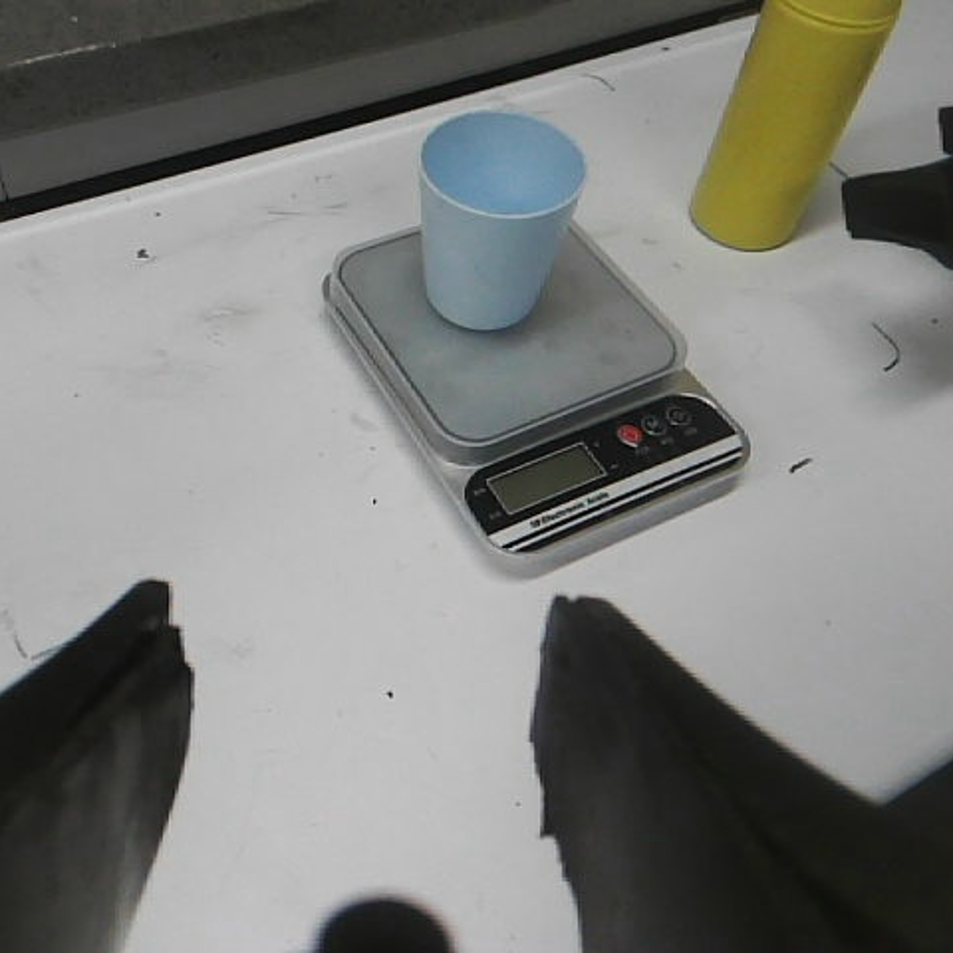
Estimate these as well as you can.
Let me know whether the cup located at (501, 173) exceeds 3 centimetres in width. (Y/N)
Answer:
Y
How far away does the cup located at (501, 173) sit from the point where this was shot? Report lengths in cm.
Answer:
47.3 centimetres
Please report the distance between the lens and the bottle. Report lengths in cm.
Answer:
48.6 centimetres
